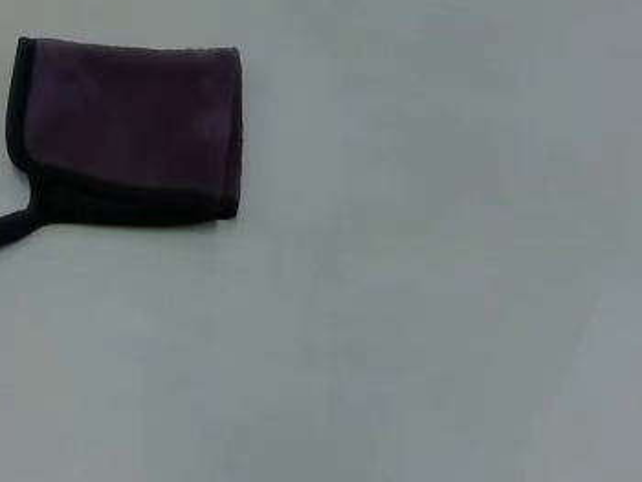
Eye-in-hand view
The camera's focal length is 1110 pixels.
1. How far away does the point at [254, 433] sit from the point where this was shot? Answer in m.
Somewhere near 0.502 m.
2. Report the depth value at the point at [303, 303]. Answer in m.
Maybe 0.543 m.
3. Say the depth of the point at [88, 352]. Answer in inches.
About 20.2 in.
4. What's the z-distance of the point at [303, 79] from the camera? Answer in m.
Close to 0.624 m.
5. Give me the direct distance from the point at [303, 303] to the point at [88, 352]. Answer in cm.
Approximately 10.6 cm.
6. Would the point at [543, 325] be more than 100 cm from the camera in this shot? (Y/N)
N.
